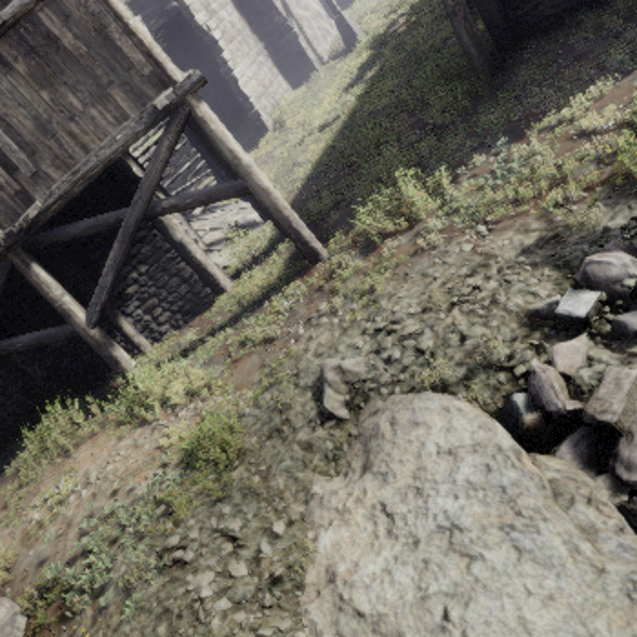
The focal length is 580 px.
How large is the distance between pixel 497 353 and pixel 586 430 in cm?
153

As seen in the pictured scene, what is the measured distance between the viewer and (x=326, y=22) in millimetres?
30924

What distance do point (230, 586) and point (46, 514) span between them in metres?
5.18

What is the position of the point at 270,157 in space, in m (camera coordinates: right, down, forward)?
(-2.00, -6.32, 22.72)

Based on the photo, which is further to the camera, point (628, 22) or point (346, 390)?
point (628, 22)

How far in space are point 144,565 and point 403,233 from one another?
7.36 meters

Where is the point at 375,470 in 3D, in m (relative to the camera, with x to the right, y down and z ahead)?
(0.62, 1.81, 7.21)

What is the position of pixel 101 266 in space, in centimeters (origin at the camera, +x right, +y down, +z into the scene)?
(-529, -126, 1340)

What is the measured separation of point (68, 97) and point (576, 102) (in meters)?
9.16

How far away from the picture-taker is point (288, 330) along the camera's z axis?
36.4ft

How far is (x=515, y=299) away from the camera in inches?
322

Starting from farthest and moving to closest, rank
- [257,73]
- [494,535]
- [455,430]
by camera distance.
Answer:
[257,73], [455,430], [494,535]

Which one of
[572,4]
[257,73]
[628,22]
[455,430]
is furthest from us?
[257,73]

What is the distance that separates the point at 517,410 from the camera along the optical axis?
6916 mm

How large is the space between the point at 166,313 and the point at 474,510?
10.1 m

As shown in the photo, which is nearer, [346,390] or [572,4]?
[346,390]

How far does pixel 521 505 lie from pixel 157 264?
34.2 ft

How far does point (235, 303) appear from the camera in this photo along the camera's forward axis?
13.3m

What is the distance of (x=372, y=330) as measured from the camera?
9.52m

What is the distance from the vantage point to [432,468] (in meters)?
6.66

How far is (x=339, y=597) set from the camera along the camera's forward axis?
6.03 m

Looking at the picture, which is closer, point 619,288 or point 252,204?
point 619,288

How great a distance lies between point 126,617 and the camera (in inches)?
259
